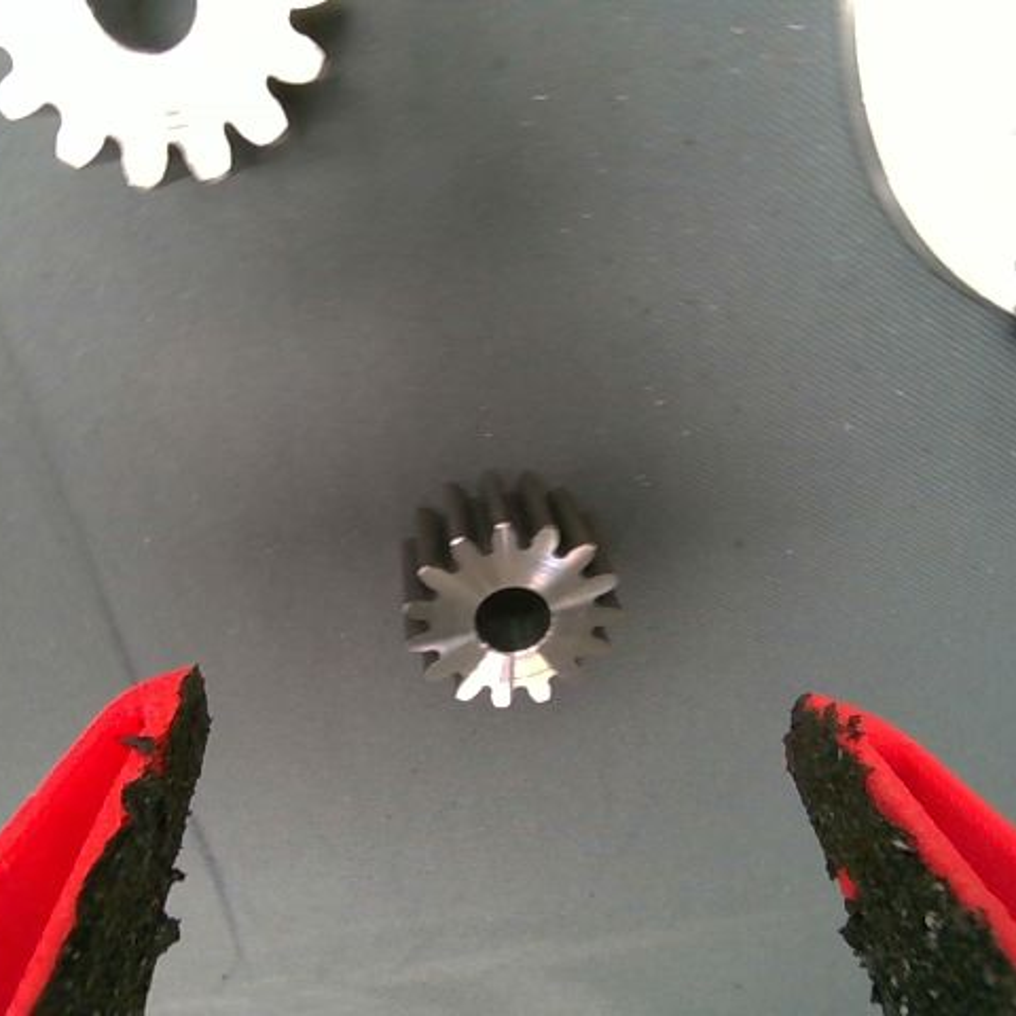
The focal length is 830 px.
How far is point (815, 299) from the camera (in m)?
0.16
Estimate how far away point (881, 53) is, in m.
0.14
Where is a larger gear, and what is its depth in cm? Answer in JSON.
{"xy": [147, 100], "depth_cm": 12.3}
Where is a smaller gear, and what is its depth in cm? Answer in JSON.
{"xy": [515, 604], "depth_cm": 18.1}
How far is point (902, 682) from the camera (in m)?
0.21
